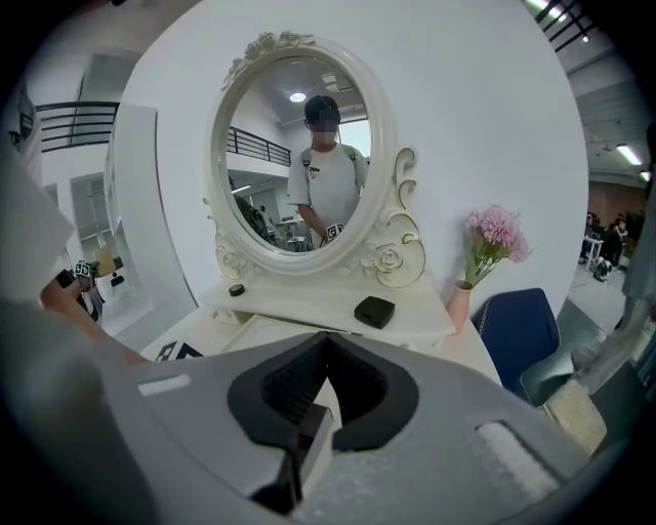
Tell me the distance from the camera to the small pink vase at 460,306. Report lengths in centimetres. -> 27.2 centimeters.
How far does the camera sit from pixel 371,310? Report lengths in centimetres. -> 29.0 centimeters.
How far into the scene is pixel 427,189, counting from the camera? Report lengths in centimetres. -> 28.0 centimeters.
